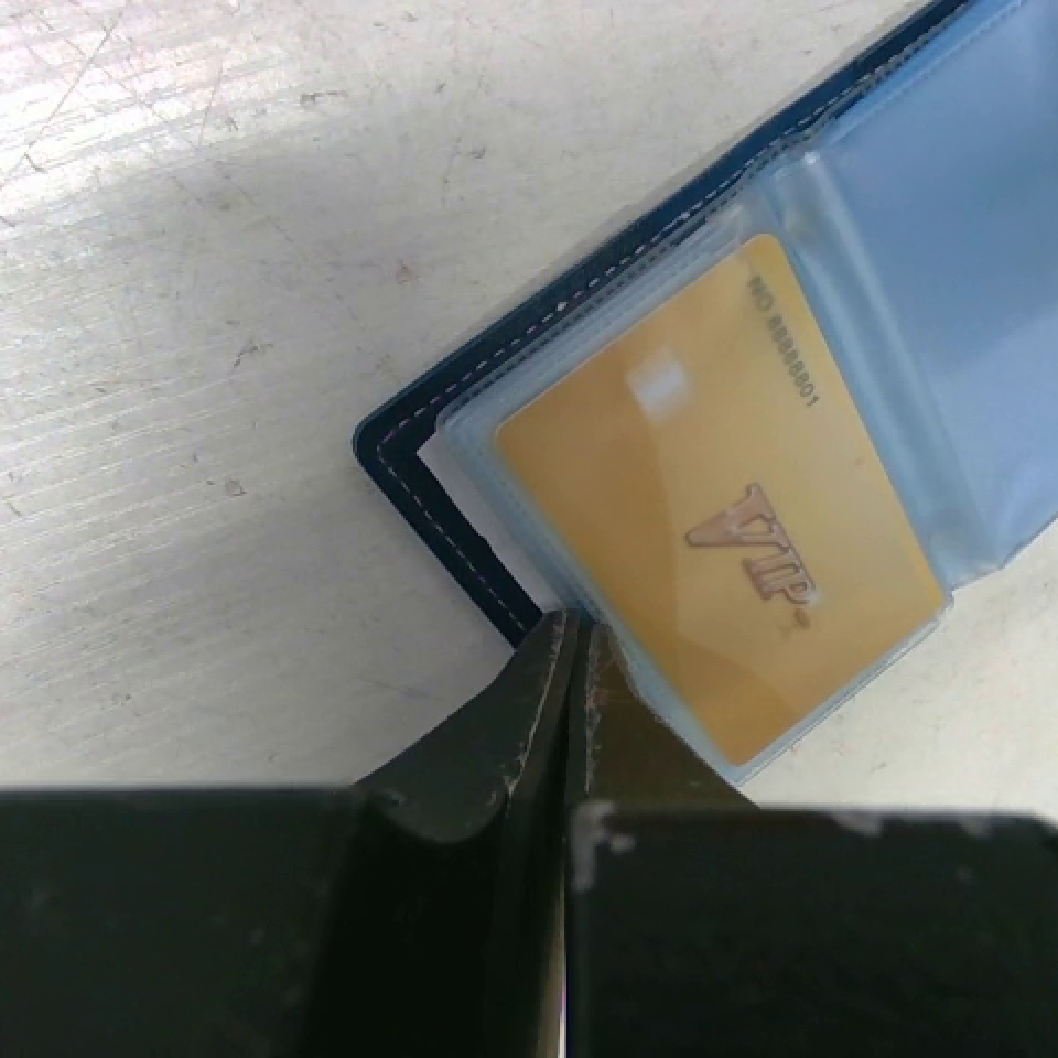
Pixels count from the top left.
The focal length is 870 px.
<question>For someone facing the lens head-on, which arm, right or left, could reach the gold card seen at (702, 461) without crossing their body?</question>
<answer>left</answer>
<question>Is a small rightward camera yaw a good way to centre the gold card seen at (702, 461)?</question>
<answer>yes</answer>
